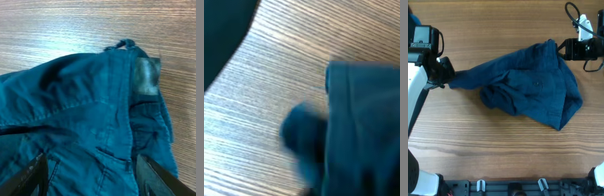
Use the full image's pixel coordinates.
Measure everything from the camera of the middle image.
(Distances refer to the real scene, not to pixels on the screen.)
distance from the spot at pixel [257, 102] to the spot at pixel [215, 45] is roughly 5.3 centimeters
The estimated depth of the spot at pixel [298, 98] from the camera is 22.0 centimeters.
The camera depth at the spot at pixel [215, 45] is 20.6 centimeters.
